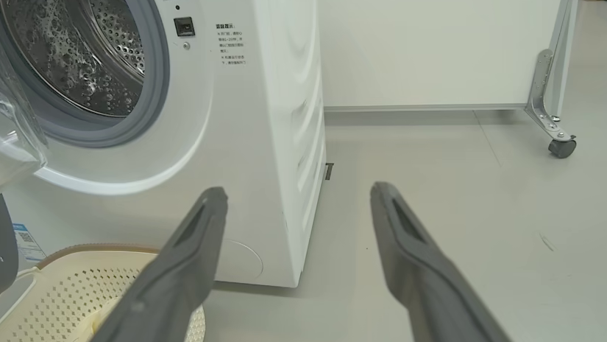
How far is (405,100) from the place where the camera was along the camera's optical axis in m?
1.107

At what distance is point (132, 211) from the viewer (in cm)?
60.5

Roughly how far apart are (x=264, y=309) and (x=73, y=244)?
0.382m

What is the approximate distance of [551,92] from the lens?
105.1cm

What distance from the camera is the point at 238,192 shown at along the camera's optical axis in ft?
1.767

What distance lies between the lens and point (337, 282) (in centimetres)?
68.9

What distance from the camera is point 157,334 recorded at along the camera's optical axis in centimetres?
6.8

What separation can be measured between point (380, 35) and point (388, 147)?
0.318 metres

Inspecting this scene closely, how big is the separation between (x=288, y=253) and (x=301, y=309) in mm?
118

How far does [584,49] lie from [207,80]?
1.882m

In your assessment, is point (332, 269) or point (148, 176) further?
point (332, 269)

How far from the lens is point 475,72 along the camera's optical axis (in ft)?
3.402

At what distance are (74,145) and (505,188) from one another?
2.940ft

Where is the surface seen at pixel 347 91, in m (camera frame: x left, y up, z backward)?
(-0.137, 0.240, -1.109)

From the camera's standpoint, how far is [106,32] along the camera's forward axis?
0.709 meters

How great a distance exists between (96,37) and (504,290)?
897 millimetres

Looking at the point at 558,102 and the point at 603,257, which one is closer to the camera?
the point at 603,257

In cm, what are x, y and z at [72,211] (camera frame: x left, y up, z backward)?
(40.1, -7.2, -63.5)

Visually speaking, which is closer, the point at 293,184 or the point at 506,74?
the point at 293,184

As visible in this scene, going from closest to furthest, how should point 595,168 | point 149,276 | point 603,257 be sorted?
point 149,276, point 603,257, point 595,168

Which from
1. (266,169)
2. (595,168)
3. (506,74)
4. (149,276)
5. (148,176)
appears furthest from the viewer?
(506,74)

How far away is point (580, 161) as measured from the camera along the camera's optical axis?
926mm

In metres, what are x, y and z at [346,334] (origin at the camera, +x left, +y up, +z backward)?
(-0.069, -0.261, -0.601)
